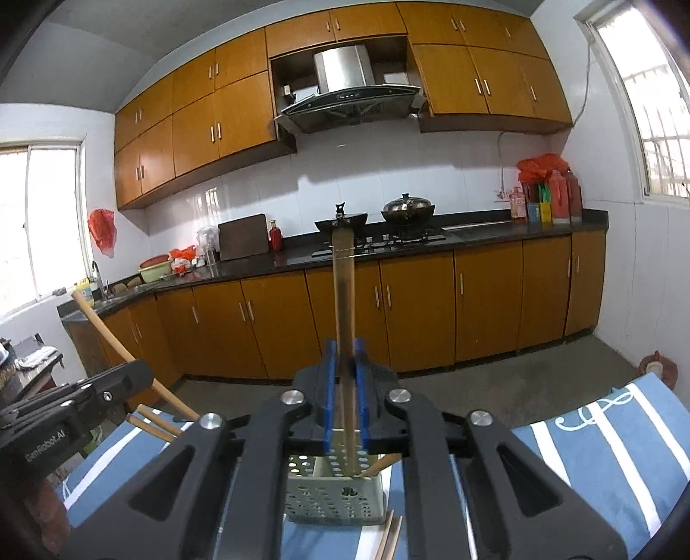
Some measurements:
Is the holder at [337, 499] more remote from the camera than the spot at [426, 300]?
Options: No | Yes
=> No
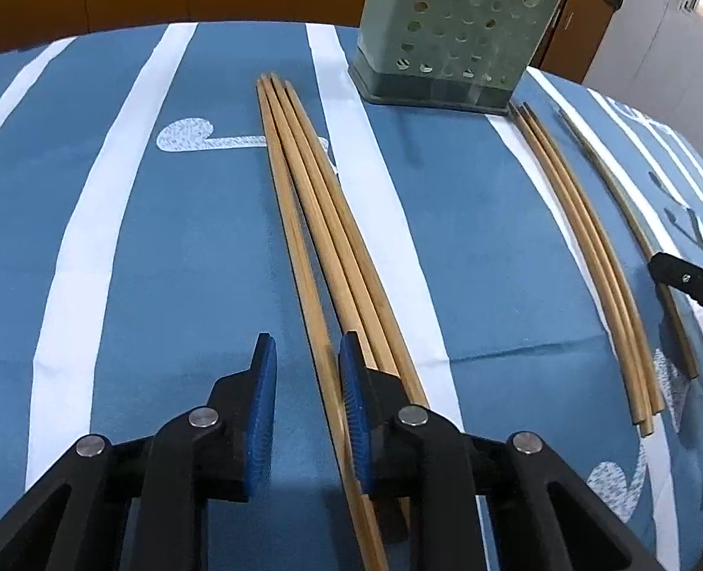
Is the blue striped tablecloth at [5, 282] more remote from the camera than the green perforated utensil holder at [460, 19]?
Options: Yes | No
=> No
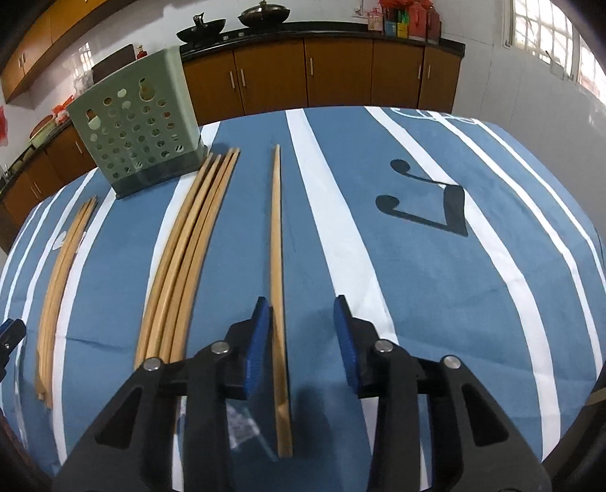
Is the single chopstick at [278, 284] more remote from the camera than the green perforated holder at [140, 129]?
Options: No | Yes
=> No
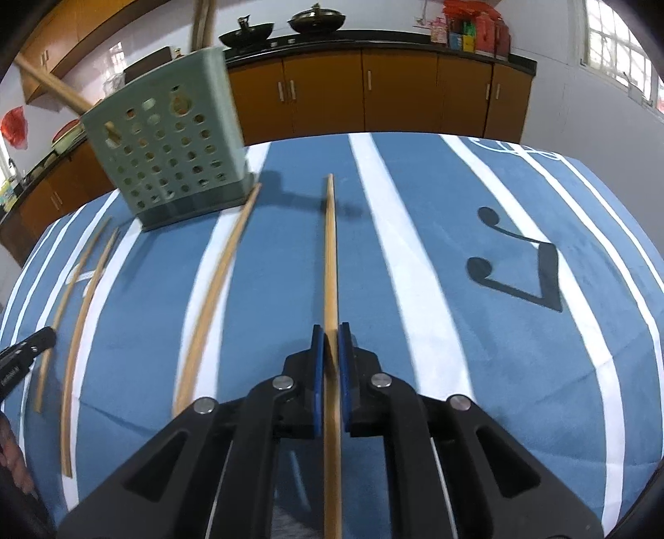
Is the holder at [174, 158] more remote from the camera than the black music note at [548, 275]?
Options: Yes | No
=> Yes
